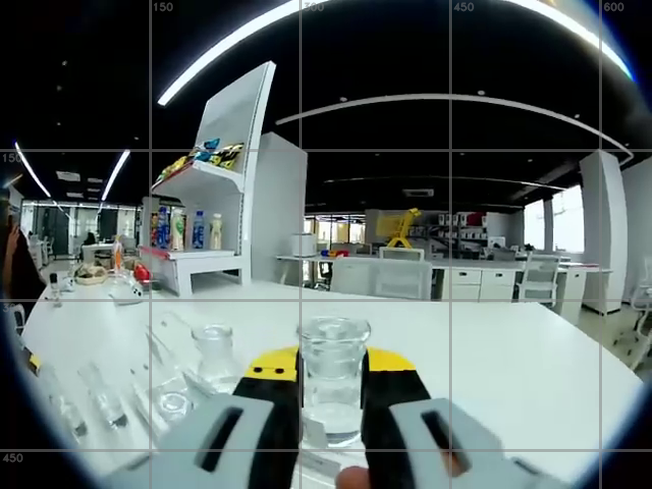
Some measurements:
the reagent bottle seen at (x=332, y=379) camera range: 0.09 m
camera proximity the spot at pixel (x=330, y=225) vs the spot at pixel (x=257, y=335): The spot at pixel (x=257, y=335)
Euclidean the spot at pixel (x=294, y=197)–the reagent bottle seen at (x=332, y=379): 3.41 m
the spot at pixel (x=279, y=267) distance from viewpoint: 2.99 m
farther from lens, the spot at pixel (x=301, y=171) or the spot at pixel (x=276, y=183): The spot at pixel (x=301, y=171)
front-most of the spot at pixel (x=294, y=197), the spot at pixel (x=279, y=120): The spot at pixel (x=279, y=120)
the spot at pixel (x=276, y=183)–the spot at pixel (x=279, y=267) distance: 1.21 m
